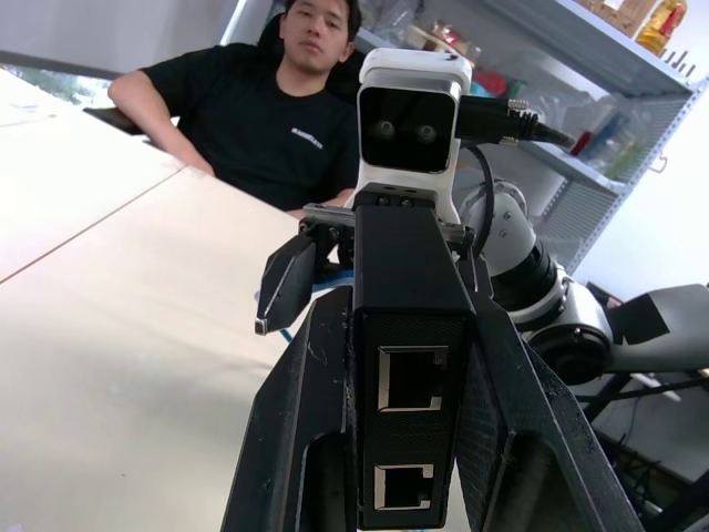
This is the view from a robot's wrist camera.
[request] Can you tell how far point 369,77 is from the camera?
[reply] It's about 16.5 cm away.
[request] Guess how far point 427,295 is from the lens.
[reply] Looks like 7.6 cm.
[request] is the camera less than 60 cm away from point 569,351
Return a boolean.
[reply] True
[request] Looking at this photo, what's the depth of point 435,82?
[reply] It's 16.4 cm away.
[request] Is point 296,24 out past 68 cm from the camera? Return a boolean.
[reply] True
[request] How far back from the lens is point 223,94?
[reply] Depth: 97.2 cm.
